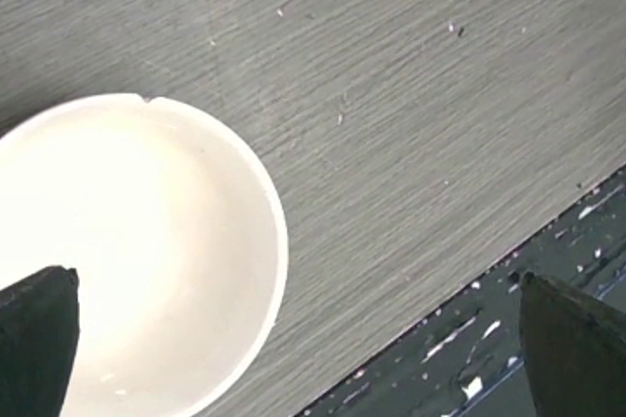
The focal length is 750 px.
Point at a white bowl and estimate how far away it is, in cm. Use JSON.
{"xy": [118, 191], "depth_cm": 28.7}
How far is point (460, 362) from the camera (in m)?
0.402
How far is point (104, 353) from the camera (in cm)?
27.6
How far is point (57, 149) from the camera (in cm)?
26.9
